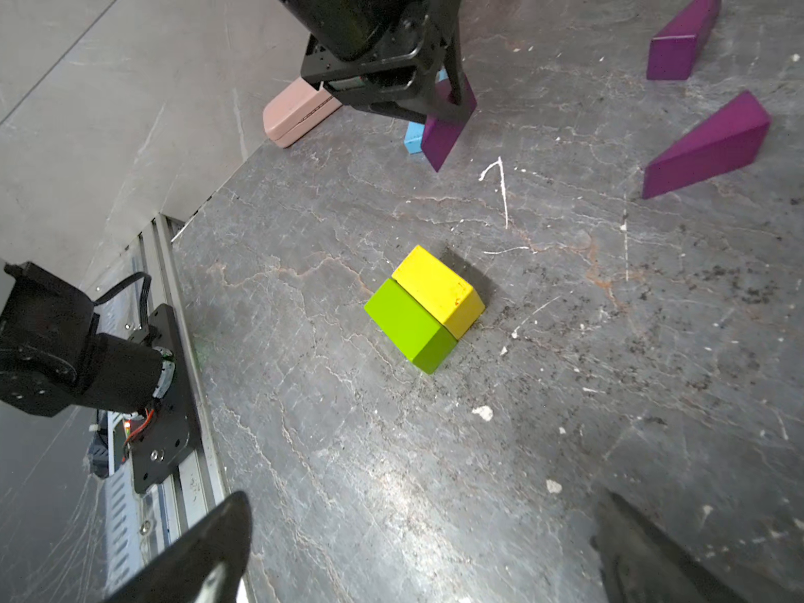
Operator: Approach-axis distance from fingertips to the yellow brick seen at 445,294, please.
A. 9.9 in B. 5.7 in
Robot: B
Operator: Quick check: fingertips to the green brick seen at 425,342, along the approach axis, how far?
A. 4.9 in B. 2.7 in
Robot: A
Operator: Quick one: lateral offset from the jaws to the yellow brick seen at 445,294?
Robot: Right 0.3 in.
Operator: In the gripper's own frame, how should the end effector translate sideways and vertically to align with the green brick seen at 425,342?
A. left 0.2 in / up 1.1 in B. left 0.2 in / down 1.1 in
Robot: B
